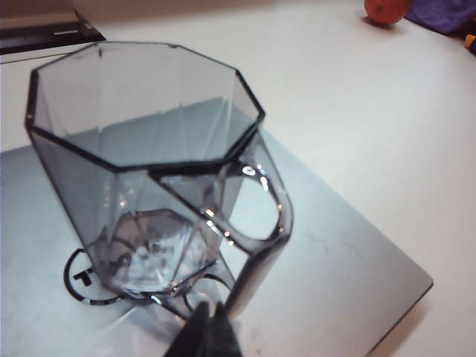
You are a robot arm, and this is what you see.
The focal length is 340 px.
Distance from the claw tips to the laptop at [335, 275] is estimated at 0.128 m.
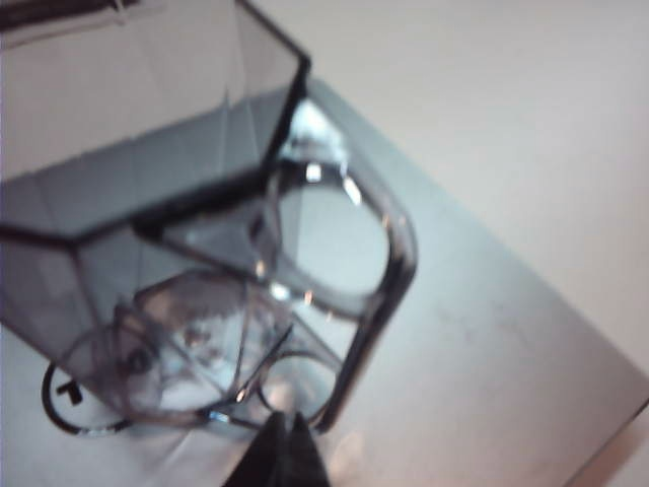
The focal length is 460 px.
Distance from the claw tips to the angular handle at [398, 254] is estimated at 0.114 m.
